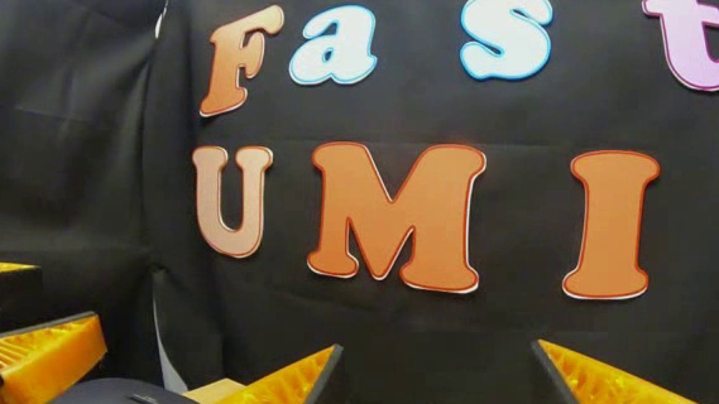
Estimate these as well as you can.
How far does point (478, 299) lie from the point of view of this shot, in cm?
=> 73.3cm
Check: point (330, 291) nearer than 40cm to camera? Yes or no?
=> no
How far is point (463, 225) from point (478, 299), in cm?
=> 16.8cm
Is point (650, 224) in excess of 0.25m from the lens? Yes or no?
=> yes
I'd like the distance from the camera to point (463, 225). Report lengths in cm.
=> 74.9cm
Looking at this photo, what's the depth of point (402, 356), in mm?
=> 801mm
